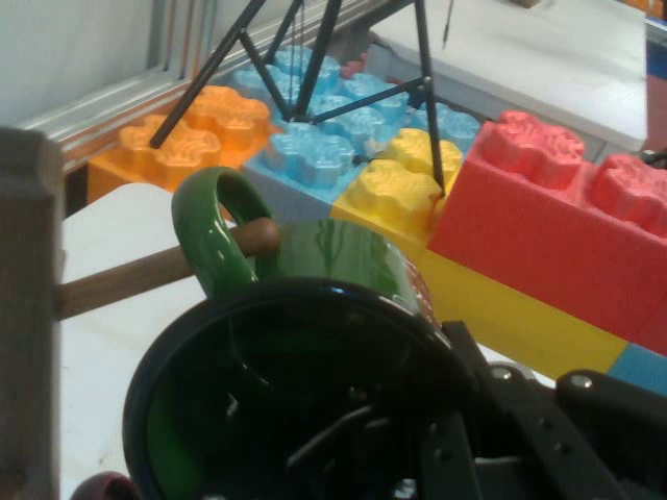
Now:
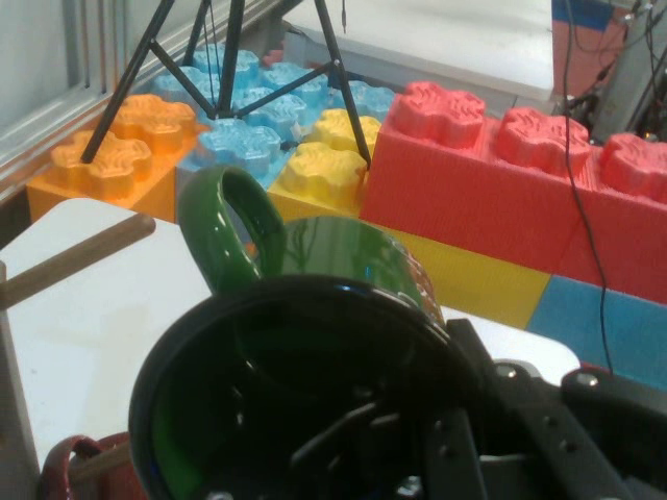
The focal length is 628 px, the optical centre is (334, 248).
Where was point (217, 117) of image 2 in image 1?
[292, 120]
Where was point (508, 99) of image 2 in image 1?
[596, 144]
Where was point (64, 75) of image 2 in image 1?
[144, 55]
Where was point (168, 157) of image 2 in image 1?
[236, 154]
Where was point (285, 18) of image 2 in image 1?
[373, 28]
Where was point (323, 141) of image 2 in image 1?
[398, 160]
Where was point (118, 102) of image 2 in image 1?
[196, 90]
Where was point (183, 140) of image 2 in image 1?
[255, 138]
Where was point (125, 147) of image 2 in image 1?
[195, 137]
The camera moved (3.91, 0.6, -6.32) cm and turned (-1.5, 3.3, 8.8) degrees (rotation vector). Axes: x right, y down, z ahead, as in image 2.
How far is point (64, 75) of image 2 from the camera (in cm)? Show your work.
In image 1: (144, 55)
Lens distortion: small
Without the rotation = (144, 55) rotated by (1.5, -3.3, -8.8) degrees = (73, 68)
Shift in x = 73 - 64 = 9 px, too small to triangulate
Depth ~ 102.8 cm
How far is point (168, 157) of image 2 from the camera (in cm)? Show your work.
In image 1: (236, 154)
Lens distortion: small
Without the rotation = (236, 154) rotated by (1.5, -3.3, -8.8) degrees = (183, 155)
Shift in x = 183 - 168 = 15 px
Pixels from centre = 183 - 334 = -151 px
Depth = (focal length * move right - pixels from centre * move ahead) / shift = (628 * 3.91 - (-151) * (-6.32)) / 15 = (2455.48 - 954.32) / 15 = 1501.16 / 15 = 100.1 cm
